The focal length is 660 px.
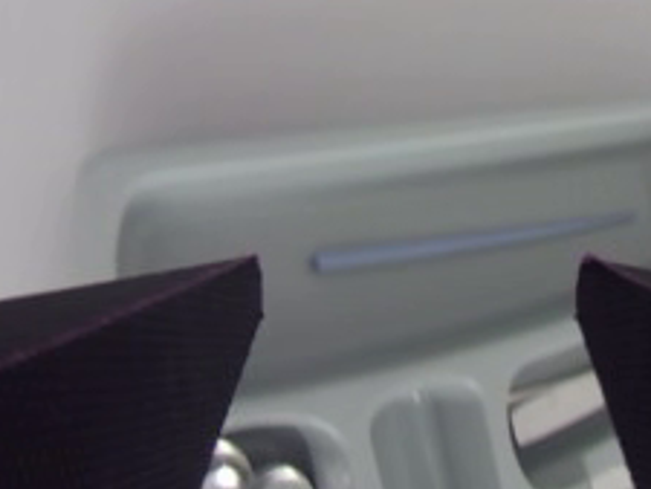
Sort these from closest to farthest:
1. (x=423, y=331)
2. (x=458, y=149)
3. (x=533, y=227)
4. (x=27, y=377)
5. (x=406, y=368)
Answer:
1. (x=27, y=377)
2. (x=406, y=368)
3. (x=458, y=149)
4. (x=423, y=331)
5. (x=533, y=227)

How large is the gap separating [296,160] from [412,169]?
0.057 metres

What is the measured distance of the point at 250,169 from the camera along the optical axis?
0.209 metres

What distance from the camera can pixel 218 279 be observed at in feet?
0.323

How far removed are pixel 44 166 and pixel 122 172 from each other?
1.75 inches

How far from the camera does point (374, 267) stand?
0.260m

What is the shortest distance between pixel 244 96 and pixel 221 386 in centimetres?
16.9

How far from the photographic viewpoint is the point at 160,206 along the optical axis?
222mm

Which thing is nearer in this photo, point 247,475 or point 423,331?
point 247,475

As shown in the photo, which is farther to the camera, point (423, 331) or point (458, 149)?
point (423, 331)

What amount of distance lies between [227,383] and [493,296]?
193mm

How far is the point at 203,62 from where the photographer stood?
0.813ft

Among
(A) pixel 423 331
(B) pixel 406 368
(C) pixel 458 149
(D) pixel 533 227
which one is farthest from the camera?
(D) pixel 533 227

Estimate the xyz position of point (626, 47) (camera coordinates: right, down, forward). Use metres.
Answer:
(0.176, -0.112, 0.345)

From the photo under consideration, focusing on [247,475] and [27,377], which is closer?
[27,377]

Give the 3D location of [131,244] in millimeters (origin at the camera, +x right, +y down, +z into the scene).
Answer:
(-67, 2, 224)

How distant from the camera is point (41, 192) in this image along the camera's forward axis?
218 mm

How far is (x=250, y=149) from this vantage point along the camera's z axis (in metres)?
0.208

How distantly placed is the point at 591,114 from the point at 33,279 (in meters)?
0.222

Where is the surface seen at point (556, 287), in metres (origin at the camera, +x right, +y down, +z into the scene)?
(0.105, 0.022, 0.291)

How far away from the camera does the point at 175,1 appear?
0.247 meters

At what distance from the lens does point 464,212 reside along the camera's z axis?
28.0 centimetres

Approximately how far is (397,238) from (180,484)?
0.607ft
